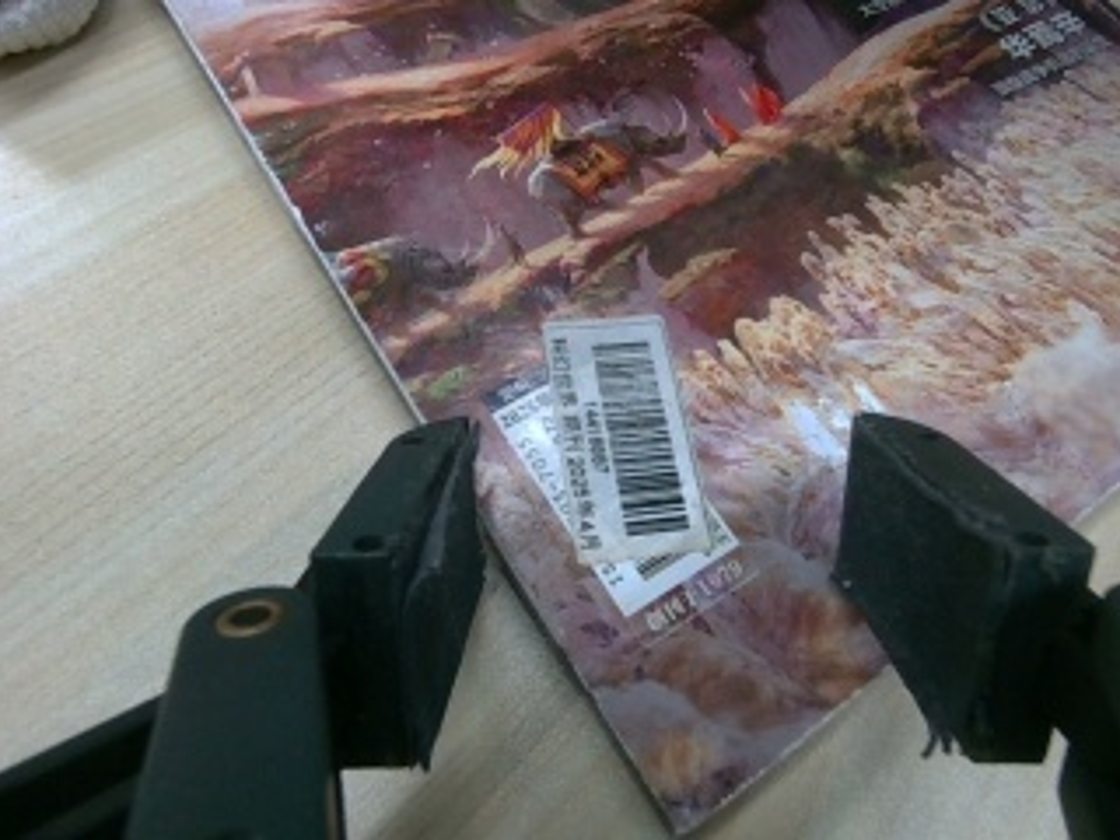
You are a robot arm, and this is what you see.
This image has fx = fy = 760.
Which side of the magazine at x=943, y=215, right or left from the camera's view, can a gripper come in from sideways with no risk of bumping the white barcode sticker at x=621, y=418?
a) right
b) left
a
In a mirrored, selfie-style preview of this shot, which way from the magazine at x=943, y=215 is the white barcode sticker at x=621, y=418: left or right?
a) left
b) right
b
